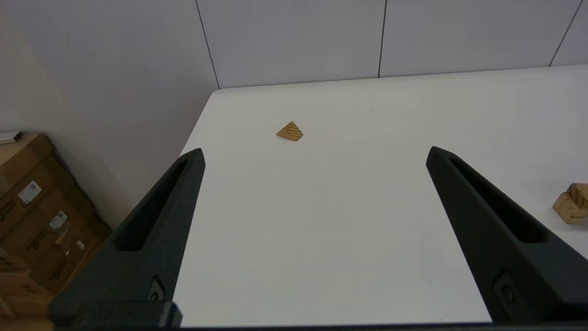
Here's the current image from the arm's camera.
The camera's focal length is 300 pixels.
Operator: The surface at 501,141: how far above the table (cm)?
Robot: It's 0.0 centimetres up.
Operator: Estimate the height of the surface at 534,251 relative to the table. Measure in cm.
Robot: It's 25.5 centimetres up.
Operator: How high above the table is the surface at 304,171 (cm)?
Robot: Its height is 0.0 centimetres.
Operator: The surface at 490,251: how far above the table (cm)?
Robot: Its height is 24.5 centimetres.
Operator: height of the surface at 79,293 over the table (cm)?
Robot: Its height is 26.5 centimetres.
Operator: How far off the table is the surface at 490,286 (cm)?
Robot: Its height is 23.7 centimetres.
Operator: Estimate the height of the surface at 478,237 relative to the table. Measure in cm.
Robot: Its height is 24.3 centimetres.
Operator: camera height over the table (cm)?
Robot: It's 32.2 centimetres up.
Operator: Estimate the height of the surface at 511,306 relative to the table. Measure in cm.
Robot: Its height is 24.1 centimetres.
